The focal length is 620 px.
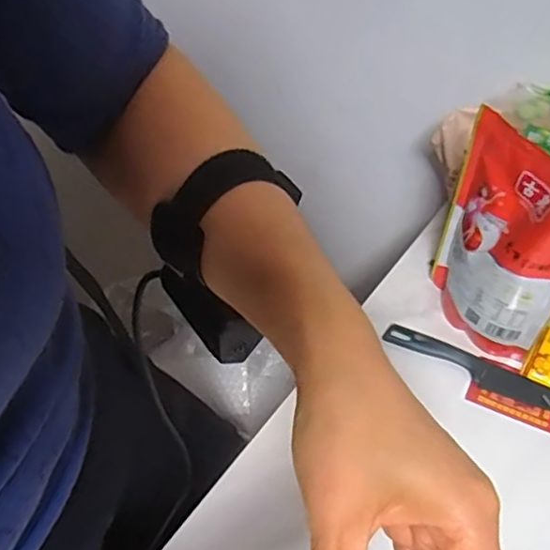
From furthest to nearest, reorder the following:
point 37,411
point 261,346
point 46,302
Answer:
point 261,346 > point 37,411 > point 46,302

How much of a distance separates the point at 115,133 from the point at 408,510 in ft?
0.733

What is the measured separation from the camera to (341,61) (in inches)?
30.02

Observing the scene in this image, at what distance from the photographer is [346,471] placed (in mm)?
215

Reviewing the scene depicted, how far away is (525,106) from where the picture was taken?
1.938 feet

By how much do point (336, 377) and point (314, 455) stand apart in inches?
1.17

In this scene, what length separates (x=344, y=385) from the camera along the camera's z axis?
22.6 centimetres

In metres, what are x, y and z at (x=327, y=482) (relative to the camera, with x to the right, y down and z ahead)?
(0.019, 0.075, 0.216)

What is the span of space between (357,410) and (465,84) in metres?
0.562

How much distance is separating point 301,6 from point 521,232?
396 mm

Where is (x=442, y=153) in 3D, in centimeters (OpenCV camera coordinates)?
(16.8, -11.9, 63.9)

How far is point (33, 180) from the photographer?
211 millimetres

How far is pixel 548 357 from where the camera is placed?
0.589m

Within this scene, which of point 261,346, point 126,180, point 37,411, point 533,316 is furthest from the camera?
point 261,346

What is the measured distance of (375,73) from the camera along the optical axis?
2.453 ft

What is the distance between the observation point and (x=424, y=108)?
2.430ft

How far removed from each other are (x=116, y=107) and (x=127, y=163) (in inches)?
1.04

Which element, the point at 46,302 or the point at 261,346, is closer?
the point at 46,302

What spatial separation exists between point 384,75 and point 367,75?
0.073 feet

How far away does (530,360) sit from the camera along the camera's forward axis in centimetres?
59.2

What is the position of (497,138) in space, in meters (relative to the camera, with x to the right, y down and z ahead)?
(0.174, -0.104, 0.496)
